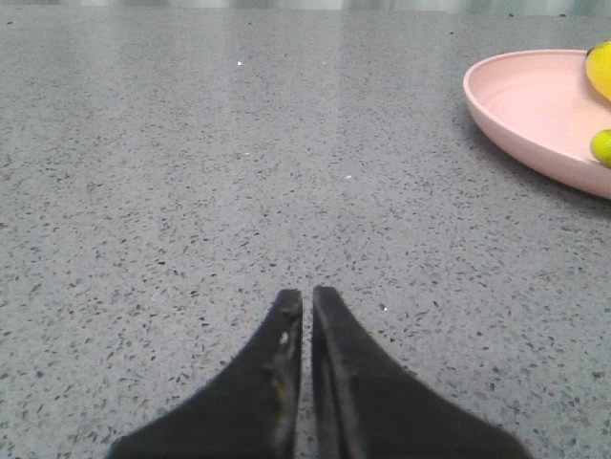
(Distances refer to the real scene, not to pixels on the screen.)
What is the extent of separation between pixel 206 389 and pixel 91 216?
177 millimetres

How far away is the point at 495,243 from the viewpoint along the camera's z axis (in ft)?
0.702

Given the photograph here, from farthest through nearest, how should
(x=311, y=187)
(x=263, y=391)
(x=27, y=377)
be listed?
(x=311, y=187)
(x=27, y=377)
(x=263, y=391)

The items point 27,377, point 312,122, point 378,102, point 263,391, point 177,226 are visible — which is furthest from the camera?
point 378,102

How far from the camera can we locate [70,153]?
0.272m

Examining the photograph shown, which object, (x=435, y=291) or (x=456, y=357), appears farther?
(x=435, y=291)

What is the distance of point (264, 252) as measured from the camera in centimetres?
20.4

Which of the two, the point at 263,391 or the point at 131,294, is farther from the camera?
the point at 131,294

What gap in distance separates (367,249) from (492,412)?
3.26 inches

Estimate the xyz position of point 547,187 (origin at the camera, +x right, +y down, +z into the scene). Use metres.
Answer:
(0.129, -0.012, 0.254)

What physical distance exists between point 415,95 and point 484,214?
0.520ft

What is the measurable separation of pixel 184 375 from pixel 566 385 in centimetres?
12.4

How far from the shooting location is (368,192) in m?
0.246

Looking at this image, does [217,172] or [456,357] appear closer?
[456,357]

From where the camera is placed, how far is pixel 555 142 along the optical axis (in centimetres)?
29.2

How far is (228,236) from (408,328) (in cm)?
8.9

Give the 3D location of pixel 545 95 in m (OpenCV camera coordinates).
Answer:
(0.174, -0.083, 0.345)

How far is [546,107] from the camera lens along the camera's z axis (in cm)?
33.4

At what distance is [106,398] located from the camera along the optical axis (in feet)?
0.480

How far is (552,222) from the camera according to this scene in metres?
0.229

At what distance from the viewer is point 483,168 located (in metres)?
0.270

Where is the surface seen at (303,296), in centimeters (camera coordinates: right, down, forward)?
(-0.1, 1.9, 10.6)

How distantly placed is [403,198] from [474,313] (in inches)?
3.12
